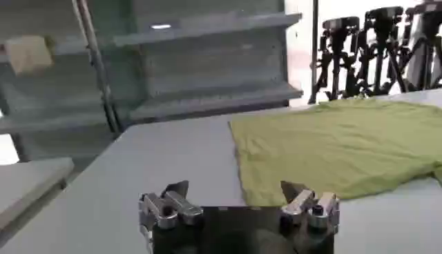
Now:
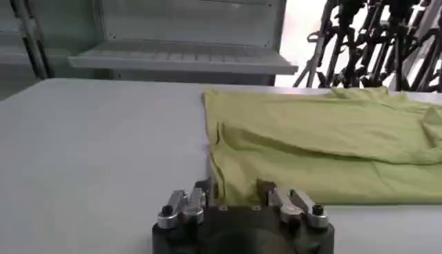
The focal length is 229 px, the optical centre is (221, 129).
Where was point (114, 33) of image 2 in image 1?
[159, 90]
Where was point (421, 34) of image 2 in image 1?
[413, 43]
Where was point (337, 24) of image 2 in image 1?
[331, 51]
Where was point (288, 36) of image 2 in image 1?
[294, 67]
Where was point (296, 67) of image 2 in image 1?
[302, 91]
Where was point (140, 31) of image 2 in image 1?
[175, 85]
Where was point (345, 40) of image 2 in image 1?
[341, 62]
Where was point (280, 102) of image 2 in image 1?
[280, 117]
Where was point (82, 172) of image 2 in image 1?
[172, 164]
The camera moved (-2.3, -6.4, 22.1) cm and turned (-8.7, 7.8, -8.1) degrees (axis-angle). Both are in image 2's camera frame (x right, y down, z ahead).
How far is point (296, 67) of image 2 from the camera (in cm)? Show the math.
Same point in image 1: (302, 91)
Lens distortion: small
Corrected for the turn = (302, 91) rotated by (8.7, -7.8, 8.1) degrees = (277, 66)
Parallax in x = 277 - 296 = -19 px
Pixels from centre = 277 - 221 = 56 px
Depth = (focal length * move right - pixels from centre * move ahead) / parallax = (229 * (-2.3) - 56 * 22.1) / (-19) = (-526.7 - 1237.6) / (-19) = -1764.3 / (-19) = 92.9 cm
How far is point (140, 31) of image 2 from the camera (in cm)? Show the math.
Same point in image 1: (175, 85)
Lens distortion: small
Corrected for the turn = (175, 85) rotated by (8.7, -7.8, 8.1) degrees = (149, 36)
Parallax in x = 149 - 140 = 9 px, too small to triangulate
Depth by eye ~ 114.6 cm
